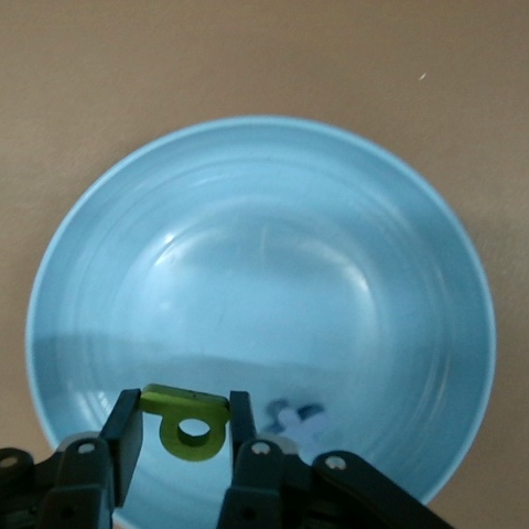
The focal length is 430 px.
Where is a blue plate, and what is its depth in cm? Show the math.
Pixel: (269, 258)
Edge pixels: (41, 262), (494, 330)
Size in the image = √((494 - 41)² + (330 - 262)²) = 458 px
Physical size ≈ 19.0 cm
Distance from the camera = focal length × physical size / size in the image = 430 × 19.0 / 458 = 17.8 cm
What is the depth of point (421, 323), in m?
0.193
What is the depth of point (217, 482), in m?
0.210
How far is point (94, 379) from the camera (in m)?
0.201
